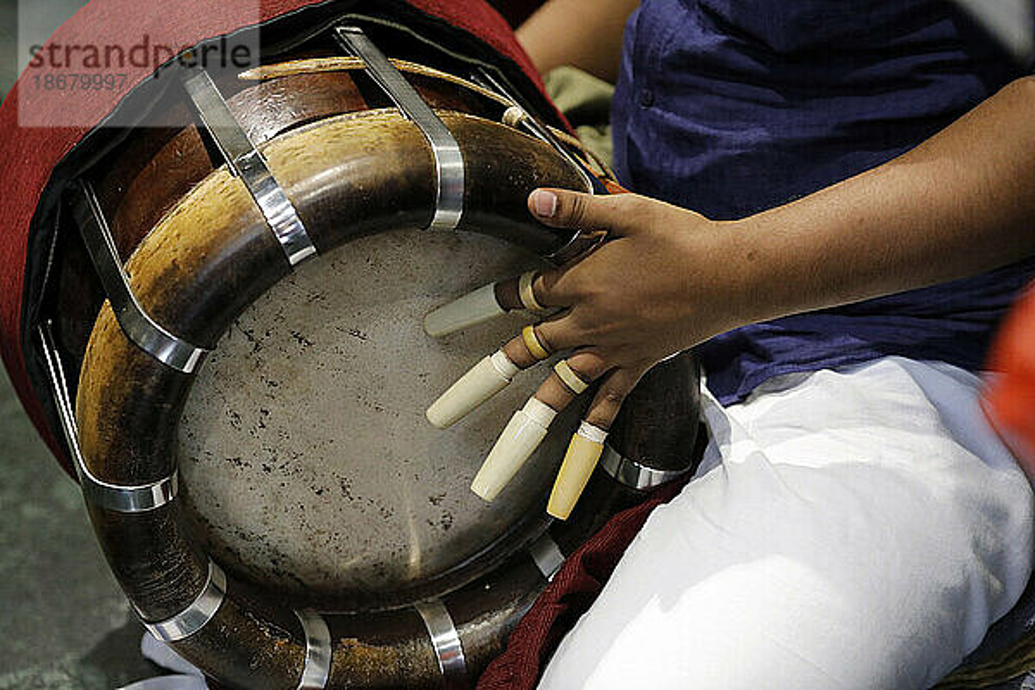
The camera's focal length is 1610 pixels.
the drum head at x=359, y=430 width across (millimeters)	212
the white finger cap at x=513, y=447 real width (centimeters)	1.9
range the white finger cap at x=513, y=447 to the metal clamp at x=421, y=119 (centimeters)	18.3
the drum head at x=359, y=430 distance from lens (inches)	36.9
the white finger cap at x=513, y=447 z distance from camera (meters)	0.876
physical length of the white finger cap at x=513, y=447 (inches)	2.4
